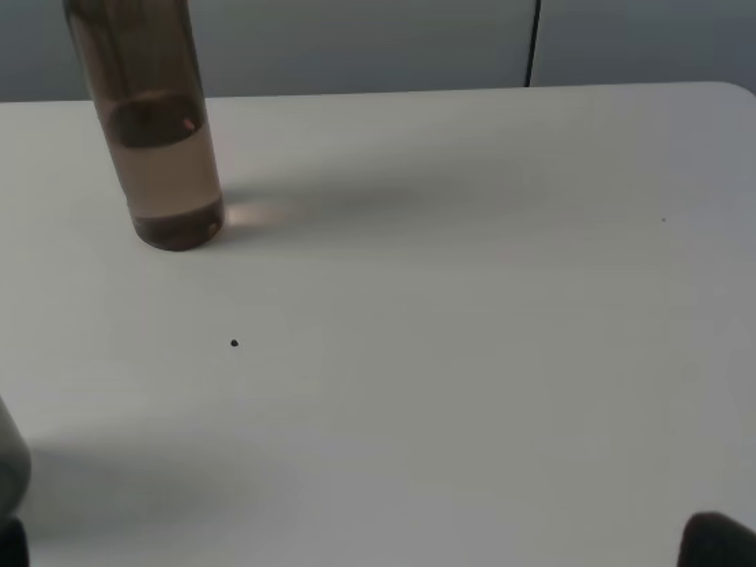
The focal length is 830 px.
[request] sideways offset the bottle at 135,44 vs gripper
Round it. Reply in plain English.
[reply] The side offset from the fingertips to the bottle at 135,44 works out to 4 inches left.
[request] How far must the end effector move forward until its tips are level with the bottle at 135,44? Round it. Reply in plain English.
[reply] Projected onto the approach axis, the distance from the fingertips to the bottle at 135,44 comes to 15 inches.
